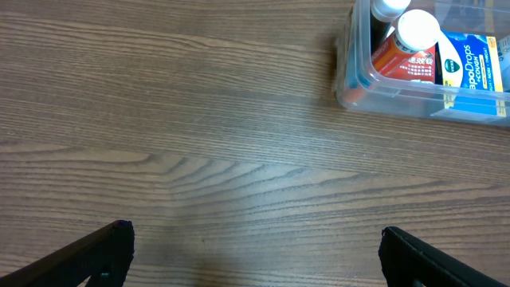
(1) Would moving the gripper 15 inches in its pointing direction leave it still before the white cap near (418, 32)? Reply YES or NO.
Solution: NO
(2) alignment move for the white cap near (418, 32)?
Solution: 5.1 inches right / 2.5 inches up
